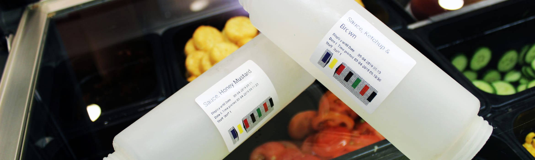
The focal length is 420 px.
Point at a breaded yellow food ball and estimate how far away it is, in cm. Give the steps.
Position in the image: (239, 29)
Edge pixels: (223, 29), (255, 28)
Apparent size = sqrt((255 - 223)**2 + (29 - 28)**2) = 32 px
Real size ~ 3.7 cm
Depth = focal length * real size / apparent size = 420 * 3.7 / 32 = 48.6 cm
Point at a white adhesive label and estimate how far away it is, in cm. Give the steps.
Position in the image: (362, 60)
Edge pixels: (328, 31), (395, 87)
Apparent size = sqrt((395 - 328)**2 + (87 - 31)**2) = 87 px
Real size ~ 6.0 cm
Depth = focal length * real size / apparent size = 420 * 6.0 / 87 = 29.0 cm
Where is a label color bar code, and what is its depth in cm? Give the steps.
Position in the image: (354, 83)
Edge pixels: (336, 67), (372, 99)
Apparent size = sqrt((372 - 336)**2 + (99 - 67)**2) = 48 px
Real size ~ 3.4 cm
Depth = focal length * real size / apparent size = 420 * 3.4 / 48 = 29.8 cm
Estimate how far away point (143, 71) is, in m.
0.489
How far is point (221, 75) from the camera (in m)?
0.316
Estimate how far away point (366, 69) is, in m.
0.288
